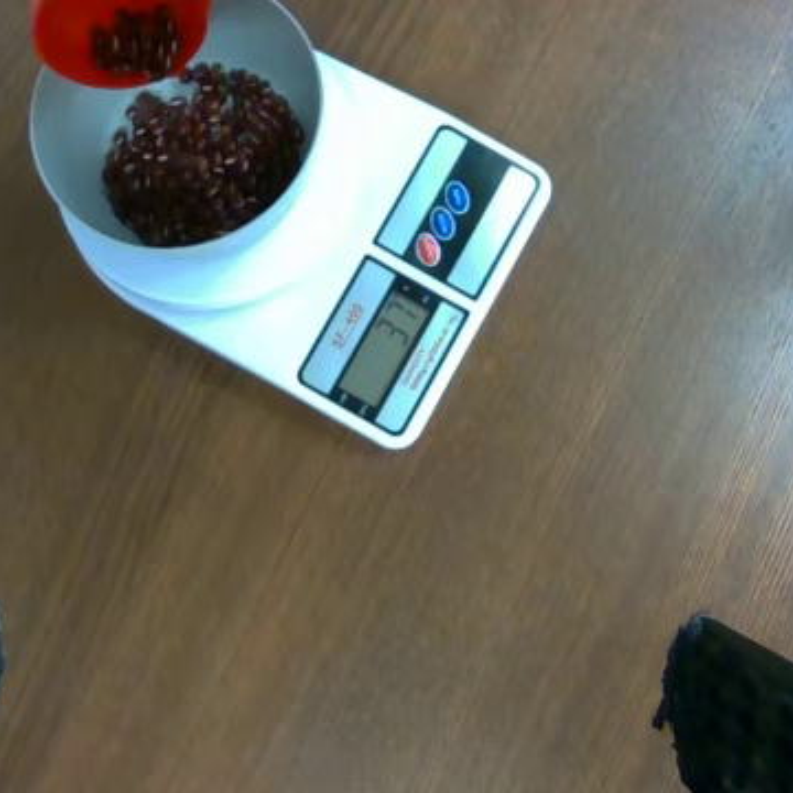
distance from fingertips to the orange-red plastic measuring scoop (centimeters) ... 22.6
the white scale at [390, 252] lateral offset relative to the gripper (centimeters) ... right by 2.2
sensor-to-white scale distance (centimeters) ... 33.6
